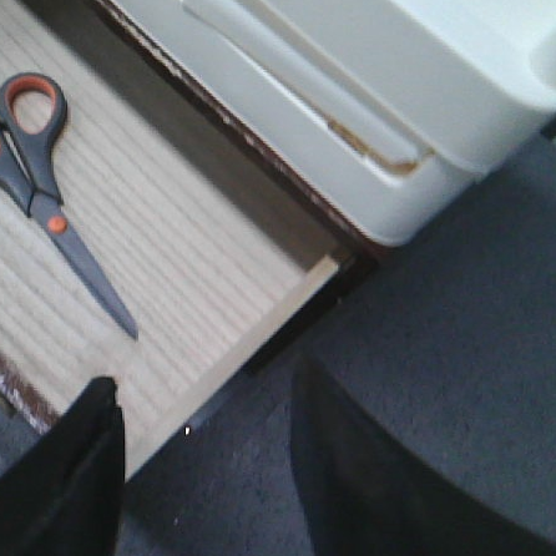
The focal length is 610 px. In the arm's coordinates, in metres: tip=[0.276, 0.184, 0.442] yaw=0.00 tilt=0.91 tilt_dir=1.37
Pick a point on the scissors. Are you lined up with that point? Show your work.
Scissors: pixel (26, 177)
Going straight down, the gripper lands at: (113, 535)
Offset right in the image ≈ -0.061 m
Offset up in the image ≈ 0.186 m
Image right, in the arm's axes = (cos(yaw), sin(yaw)) = (cos(0.00), sin(0.00)) = (1.000, 0.000)
Image up, in the arm's axes = (-sin(yaw), cos(yaw)) = (0.000, 1.000)
Move = offset right × image right + offset up × image up = -0.061 × (1.000, 0.000) + 0.186 × (0.000, 1.000) = (-0.061, 0.186) m
New position = tip + move = (0.276, 0.184) + (-0.061, 0.186) = (0.215, 0.370) m
Distance to move = √((-0.061)² + 0.186²) = 0.196 m
Lined up (within 0.02 m)? 0.196 ≥ 0.02, so no
